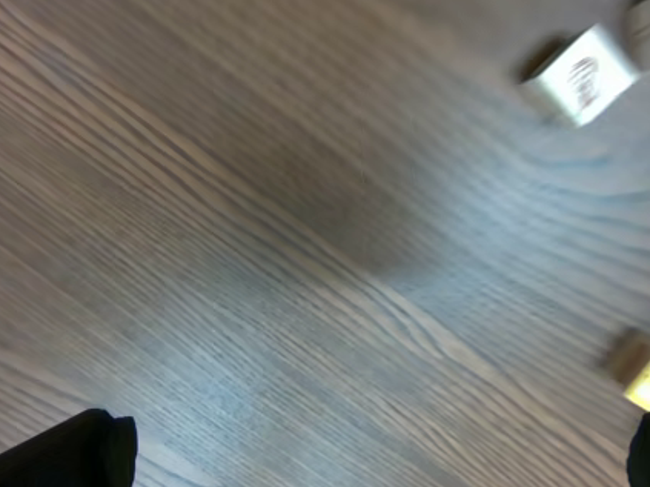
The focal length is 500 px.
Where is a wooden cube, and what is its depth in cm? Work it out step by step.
Location: (573, 86)
Opposite edges: (557, 53), (604, 108)
Size in pixels = √((604 − 557)² + (108 − 53)²) = 72 px
Actual size ≈ 3.2 cm
Depth = focal length × actual size / size in pixels = 500 × 3.2 / 72 = 22.2 cm
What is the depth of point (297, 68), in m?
0.246
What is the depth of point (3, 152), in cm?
25.9
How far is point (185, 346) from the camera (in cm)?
28.2
